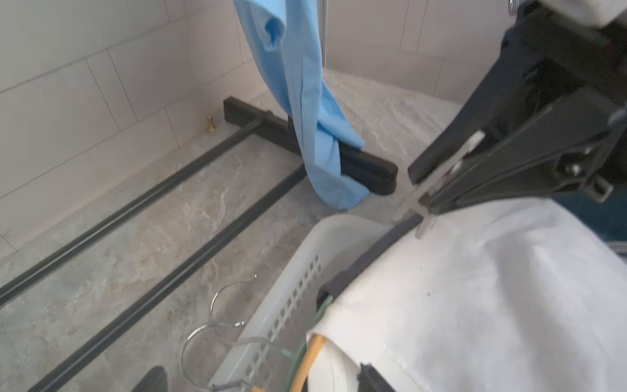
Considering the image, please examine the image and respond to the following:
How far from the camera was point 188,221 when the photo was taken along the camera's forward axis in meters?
0.44

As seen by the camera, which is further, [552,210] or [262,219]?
[262,219]

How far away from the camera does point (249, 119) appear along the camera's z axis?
0.59 meters

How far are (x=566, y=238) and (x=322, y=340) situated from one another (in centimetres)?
18.6

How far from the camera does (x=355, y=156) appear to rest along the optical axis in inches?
19.35

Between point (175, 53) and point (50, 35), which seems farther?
point (175, 53)

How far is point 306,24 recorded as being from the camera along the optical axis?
22.9 centimetres

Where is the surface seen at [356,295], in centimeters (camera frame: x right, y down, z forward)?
(2.9, 6.9, 23.3)

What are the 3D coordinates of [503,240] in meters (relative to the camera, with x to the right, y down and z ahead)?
(0.140, 0.032, 0.259)

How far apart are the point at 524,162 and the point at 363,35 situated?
0.68 meters

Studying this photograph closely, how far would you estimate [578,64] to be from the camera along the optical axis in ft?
0.56

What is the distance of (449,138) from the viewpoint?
0.20 meters

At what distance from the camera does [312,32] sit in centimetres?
23.7

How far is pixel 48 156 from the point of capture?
0.41 m

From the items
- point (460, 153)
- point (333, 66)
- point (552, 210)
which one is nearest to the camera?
point (460, 153)

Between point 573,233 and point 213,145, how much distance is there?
0.51 metres

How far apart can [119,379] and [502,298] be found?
353 millimetres

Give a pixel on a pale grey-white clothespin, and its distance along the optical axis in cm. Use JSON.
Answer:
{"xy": [449, 165], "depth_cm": 19.8}
